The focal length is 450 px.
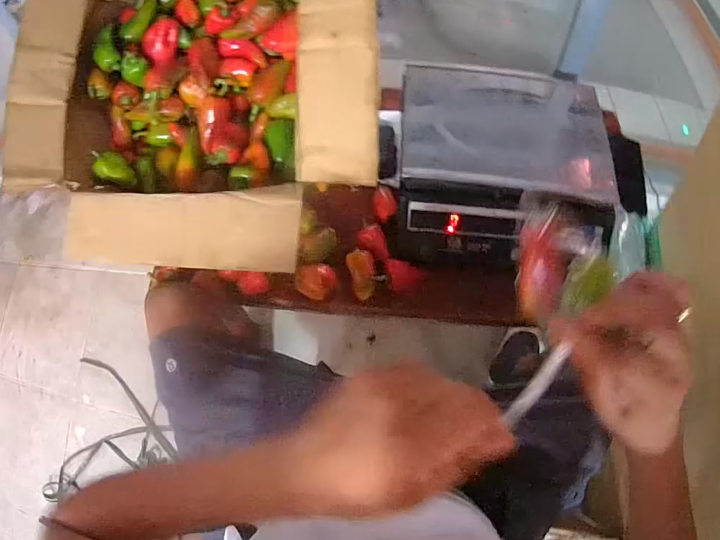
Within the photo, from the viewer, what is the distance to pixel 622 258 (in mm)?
576

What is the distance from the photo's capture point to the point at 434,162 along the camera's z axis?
0.628 metres

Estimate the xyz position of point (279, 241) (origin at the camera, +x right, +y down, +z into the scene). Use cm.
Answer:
(-8.1, -2.8, 44.1)

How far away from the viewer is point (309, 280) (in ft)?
2.138

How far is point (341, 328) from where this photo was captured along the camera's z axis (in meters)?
1.115

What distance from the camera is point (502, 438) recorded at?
0.720 ft

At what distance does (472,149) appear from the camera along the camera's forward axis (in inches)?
24.78

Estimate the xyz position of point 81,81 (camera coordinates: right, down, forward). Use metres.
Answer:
(-0.376, -0.262, 0.485)

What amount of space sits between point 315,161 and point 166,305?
1.067 ft

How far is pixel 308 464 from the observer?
22.9 cm

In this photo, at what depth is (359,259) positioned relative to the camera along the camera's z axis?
0.653 m

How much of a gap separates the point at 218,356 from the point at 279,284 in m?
0.162

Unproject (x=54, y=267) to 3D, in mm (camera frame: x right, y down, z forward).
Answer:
(-1007, 0, 1227)

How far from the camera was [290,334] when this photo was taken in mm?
1089
